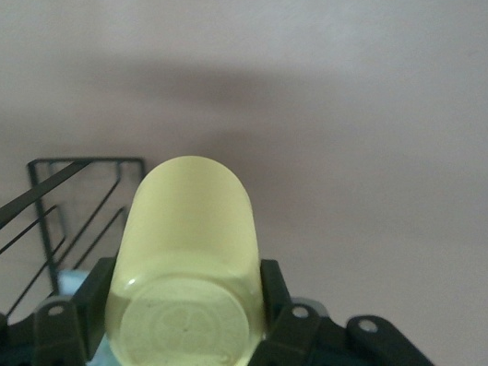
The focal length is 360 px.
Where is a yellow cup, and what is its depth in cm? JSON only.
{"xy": [184, 306], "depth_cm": 12.8}
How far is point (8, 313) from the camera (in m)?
0.437
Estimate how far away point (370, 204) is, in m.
0.359
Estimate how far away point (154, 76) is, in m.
0.354
